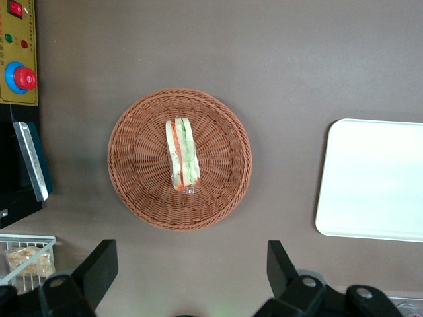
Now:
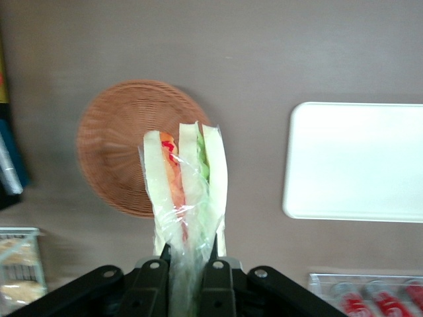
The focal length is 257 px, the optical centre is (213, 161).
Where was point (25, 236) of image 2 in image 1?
[44, 245]
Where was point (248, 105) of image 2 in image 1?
[285, 119]
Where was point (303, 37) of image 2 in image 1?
[343, 54]
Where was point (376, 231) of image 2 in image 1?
[407, 252]
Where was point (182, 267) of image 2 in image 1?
moved
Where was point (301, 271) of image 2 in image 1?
hidden
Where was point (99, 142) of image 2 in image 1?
[130, 150]
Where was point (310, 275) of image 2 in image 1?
hidden
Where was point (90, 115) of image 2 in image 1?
[124, 122]
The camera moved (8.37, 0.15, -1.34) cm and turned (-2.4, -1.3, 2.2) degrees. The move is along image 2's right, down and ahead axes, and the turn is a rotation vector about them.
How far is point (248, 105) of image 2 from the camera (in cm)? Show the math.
Same point in image 1: (285, 119)
Lens distortion: small
With the camera's turn undone = (285, 119) rotated by (2.4, 1.3, -2.2) degrees = (290, 105)
Disparity in x = 290 − 248 = 42 px
Pixels from centre = 290 − 213 = 77 px
Depth = (focal length × move right − pixels from centre × move ahead) / disparity = (257 × 8.37 − 77 × (-1.34)) / 42 = (2151.09 − (-103.18)) / 42 = 2254.27 / 42 = 53.7 cm
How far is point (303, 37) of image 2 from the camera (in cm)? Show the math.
Same point in image 1: (343, 54)
Lens distortion: small
With the camera's turn undone = (343, 54) rotated by (2.4, 1.3, -2.2) degrees = (348, 35)
Disparity in x = 348 − 303 = 45 px
Pixels from centre = 348 − 213 = 135 px
Depth = (focal length × move right − pixels from centre × move ahead) / disparity = (257 × 8.37 − 135 × (-1.34)) / 45 = (2151.09 − (-180.9)) / 45 = 2331.99 / 45 = 51.8 cm
